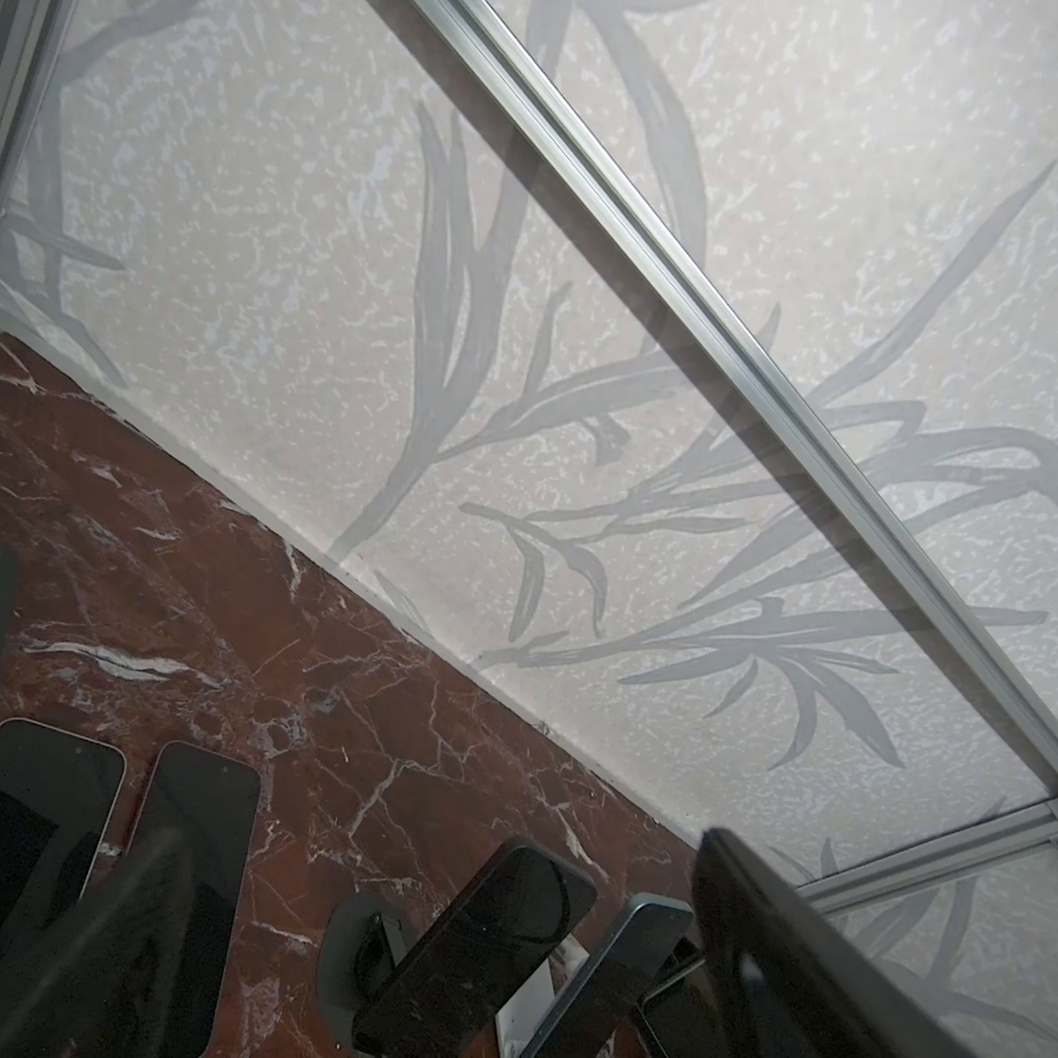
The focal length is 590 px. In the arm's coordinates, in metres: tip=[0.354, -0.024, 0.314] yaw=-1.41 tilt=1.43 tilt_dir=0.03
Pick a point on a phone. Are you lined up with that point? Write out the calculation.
Phone: at (1, 875)
Spot straight below the gripper: below the picture
Offset right in the picture ≈ -0.022 m
Offset up in the picture ≈ 0.092 m
Picture right, in the arm's axes = (cos(yaw), sin(yaw)) = (cos(-1.41), sin(-1.41)) = (0.160, -0.987)
Picture up, in the arm's axes = (-sin(yaw), cos(yaw)) = (0.987, 0.160)
Move = offset right * picture right + offset up * picture up = -0.022 * (0.160, -0.987) + 0.092 * (0.987, 0.160) = (0.087, 0.036) m
Target = tip + move = (0.354, -0.024) + (0.087, 0.036) = (0.441, 0.012) m
Length of the move = sqrt(0.087^2 + 0.036^2) = 0.094 m
Lined up (within 0.02 m)? 0.094 >= 0.02, so no
